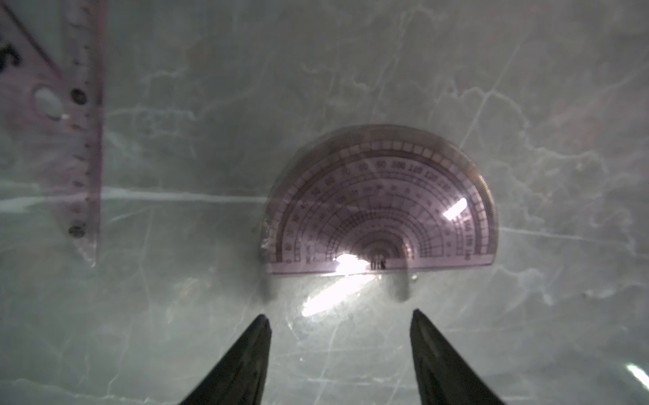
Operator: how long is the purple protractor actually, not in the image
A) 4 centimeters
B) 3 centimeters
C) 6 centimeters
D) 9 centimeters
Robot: D
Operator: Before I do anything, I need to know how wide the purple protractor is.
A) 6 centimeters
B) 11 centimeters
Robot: A
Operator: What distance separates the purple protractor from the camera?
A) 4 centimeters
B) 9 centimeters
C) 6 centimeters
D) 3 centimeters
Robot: B
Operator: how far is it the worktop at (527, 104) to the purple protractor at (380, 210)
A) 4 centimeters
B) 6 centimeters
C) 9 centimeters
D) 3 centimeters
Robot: B
